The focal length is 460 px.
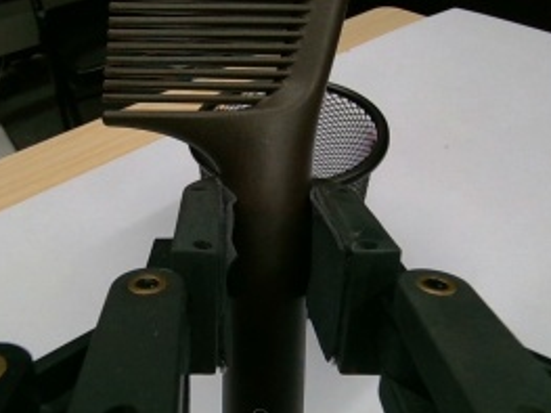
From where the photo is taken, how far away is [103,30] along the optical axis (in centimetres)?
106.7

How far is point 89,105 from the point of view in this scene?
1.594 m

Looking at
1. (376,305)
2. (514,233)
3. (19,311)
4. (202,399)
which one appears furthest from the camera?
(514,233)

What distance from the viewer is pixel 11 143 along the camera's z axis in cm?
142.0

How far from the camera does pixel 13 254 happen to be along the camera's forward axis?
27.2 centimetres

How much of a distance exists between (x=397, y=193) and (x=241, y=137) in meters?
0.255

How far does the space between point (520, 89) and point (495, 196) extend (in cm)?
16.2

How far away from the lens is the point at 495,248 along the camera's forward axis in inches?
11.33

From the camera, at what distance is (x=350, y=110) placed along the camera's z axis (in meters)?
0.231

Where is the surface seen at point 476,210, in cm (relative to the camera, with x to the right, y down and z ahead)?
(13.2, 0.3, 31.2)

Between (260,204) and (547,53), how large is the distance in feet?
1.655

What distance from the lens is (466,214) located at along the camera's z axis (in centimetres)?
30.9

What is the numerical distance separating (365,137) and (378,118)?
0.042 ft

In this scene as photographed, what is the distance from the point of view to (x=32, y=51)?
1.769 m

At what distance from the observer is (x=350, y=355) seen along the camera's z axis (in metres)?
0.079

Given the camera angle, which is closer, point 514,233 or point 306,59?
point 306,59

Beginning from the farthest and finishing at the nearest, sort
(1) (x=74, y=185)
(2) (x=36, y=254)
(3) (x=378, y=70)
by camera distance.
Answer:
(3) (x=378, y=70)
(1) (x=74, y=185)
(2) (x=36, y=254)

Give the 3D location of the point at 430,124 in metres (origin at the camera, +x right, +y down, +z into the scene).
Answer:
(0.126, -0.067, 0.386)

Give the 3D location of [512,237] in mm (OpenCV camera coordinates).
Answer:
(146, 20, 295)

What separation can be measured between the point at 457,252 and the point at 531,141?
14.7 cm

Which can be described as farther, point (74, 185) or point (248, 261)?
point (74, 185)

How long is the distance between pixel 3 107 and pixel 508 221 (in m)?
1.795

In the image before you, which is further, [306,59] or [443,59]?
[443,59]
